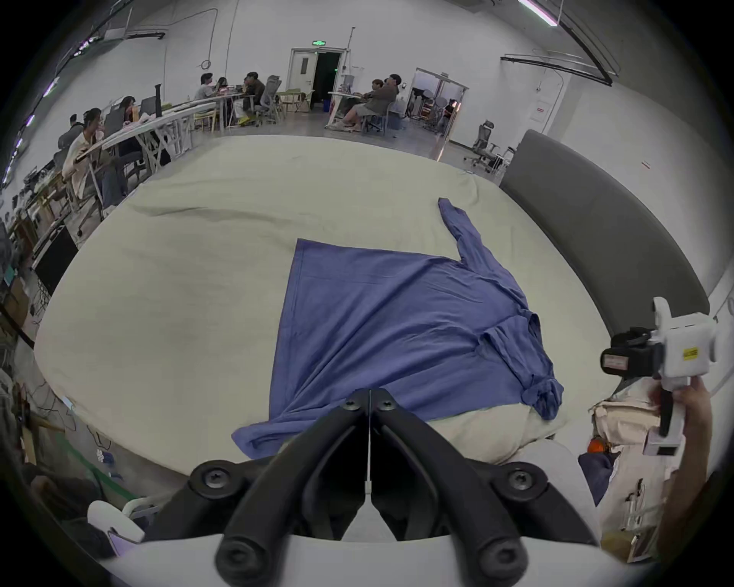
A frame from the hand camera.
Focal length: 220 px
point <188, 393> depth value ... 8.3 in
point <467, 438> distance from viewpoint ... 9.9 in
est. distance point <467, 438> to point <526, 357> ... 8.4 in
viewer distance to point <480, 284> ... 18.3 in
